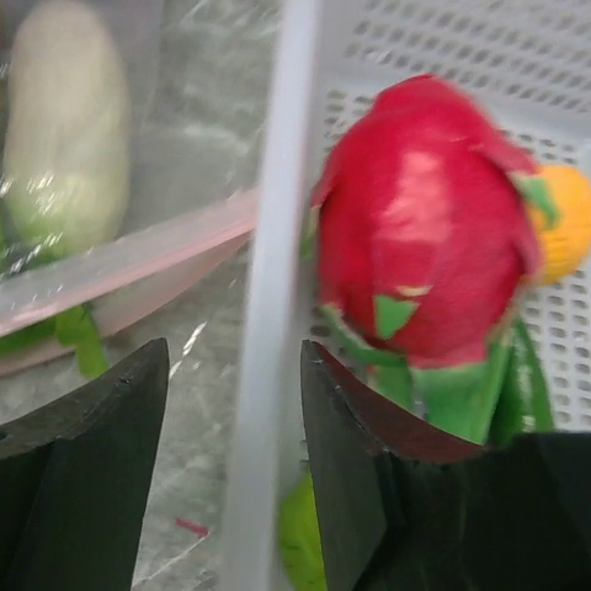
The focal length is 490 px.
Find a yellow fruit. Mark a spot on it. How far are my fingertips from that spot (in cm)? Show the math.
Where the fingertips would meet: pixel (232, 353), depth ≈ 14.9 cm
Yellow fruit: pixel (569, 240), depth ≈ 22.1 cm
Forward = object depth − fingertip depth = 22.1 − 14.9 = 7.2 cm
Right of the fingertips ≈ 15.3 cm
Down from the fingertips ≈ -4.3 cm
Total distance = √(forward² + right² + down²) = √(7.2² + 15.3² + (-4.3)²) = 17.4 cm
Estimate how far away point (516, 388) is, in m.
0.210
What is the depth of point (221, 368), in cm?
24.1
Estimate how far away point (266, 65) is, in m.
0.287
